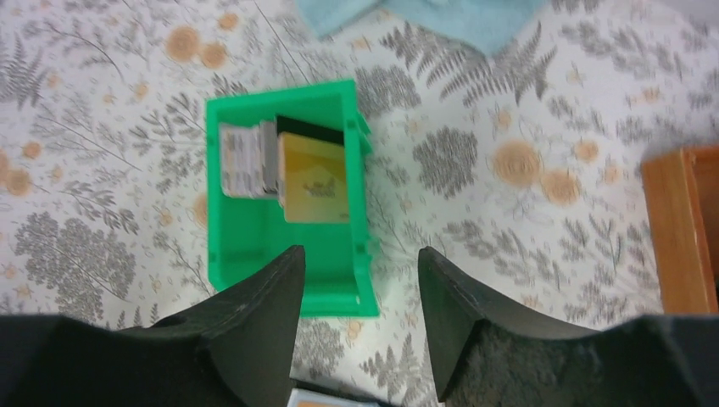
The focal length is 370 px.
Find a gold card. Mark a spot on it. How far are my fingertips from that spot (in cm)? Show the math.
Where the fingertips would meet: at (361, 252), depth ≈ 14.9 cm
Gold card: at (313, 194), depth ≈ 29.0 cm
Forward = object depth - fingertip depth = 29.0 - 14.9 = 14.1 cm
Right of the fingertips ≈ -3.8 cm
Down from the fingertips ≈ -2.9 cm
Straight-line distance = sqrt(forward^2 + right^2 + down^2) = sqrt(14.1^2 + (-3.8)^2 + (-2.9)^2) = 14.9 cm
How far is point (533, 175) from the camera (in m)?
0.314
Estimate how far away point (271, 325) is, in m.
0.095
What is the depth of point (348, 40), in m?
0.353
